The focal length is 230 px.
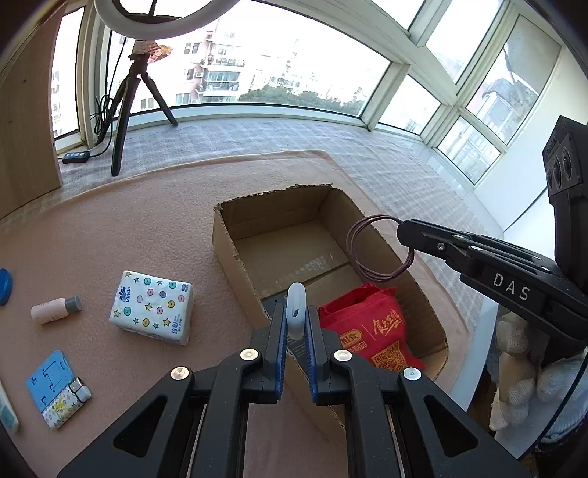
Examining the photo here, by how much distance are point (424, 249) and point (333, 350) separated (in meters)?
0.091

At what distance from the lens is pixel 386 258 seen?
264 mm

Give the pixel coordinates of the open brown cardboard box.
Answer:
[235,235]

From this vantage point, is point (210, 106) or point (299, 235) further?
point (210, 106)

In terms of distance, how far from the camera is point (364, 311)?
21.3 cm

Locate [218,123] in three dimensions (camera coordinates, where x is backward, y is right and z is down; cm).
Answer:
(-43.5, -17.5, -28.9)

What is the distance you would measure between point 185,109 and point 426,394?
1.924ft

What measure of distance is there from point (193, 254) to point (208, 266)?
2.3 centimetres

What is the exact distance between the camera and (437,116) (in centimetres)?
102.3

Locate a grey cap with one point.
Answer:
(74, 304)

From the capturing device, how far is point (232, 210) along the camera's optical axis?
22.4cm

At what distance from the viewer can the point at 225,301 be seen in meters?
0.222

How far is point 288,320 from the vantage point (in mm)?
107

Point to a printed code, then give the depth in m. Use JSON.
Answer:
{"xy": [390, 356], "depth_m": 0.183}

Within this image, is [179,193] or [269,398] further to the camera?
[179,193]

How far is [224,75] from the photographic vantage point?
397 millimetres

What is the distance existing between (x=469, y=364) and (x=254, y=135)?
0.631 meters

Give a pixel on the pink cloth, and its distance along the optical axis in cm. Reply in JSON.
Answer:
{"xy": [146, 228], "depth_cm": 23.3}

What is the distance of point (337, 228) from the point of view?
0.310 meters

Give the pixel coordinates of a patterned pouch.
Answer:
(57, 389)

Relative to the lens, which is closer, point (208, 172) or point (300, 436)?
point (300, 436)

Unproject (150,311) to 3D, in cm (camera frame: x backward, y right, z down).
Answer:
(-16.1, -12.5, 5.1)
